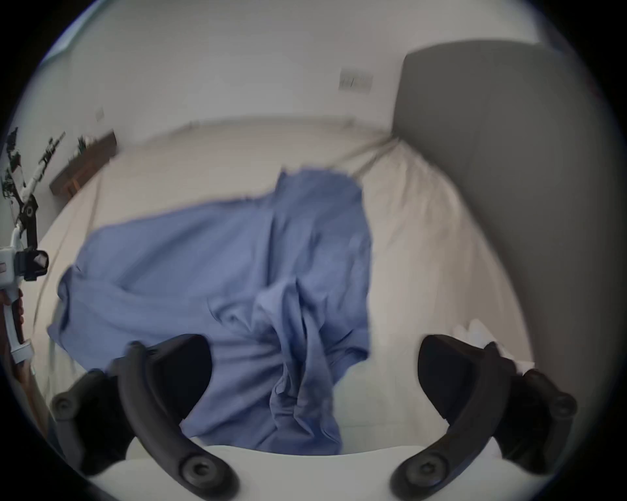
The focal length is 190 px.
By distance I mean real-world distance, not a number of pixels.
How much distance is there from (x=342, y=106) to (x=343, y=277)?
109.5cm

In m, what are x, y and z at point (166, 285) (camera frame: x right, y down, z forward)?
(-0.201, 0.047, 0.199)

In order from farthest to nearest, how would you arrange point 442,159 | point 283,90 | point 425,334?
point 283,90 → point 442,159 → point 425,334

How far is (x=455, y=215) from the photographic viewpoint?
1.174 ft

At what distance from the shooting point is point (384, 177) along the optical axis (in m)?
0.431

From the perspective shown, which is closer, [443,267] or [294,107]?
[443,267]

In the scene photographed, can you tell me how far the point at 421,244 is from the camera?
28.1 centimetres

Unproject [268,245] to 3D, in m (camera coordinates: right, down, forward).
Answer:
(-0.061, -0.008, 0.248)

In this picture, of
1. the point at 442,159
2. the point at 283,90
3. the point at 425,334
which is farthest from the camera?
the point at 283,90

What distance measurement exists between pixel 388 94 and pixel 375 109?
129mm

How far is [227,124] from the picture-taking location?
2.612ft

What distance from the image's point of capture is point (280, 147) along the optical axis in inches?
20.51

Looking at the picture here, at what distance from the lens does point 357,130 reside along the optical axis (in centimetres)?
76.9

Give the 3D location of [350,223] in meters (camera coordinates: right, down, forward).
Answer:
(0.061, -0.045, 0.297)

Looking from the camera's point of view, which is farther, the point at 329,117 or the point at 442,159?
the point at 329,117

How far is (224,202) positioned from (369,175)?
344mm

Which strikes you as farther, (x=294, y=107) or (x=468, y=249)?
(x=294, y=107)

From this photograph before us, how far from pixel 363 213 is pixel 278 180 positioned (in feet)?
0.629

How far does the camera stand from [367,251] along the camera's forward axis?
0.261 m

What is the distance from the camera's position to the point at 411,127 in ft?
2.046

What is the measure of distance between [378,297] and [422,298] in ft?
0.218

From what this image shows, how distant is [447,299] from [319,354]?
193mm

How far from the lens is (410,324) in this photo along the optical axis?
19.3 cm
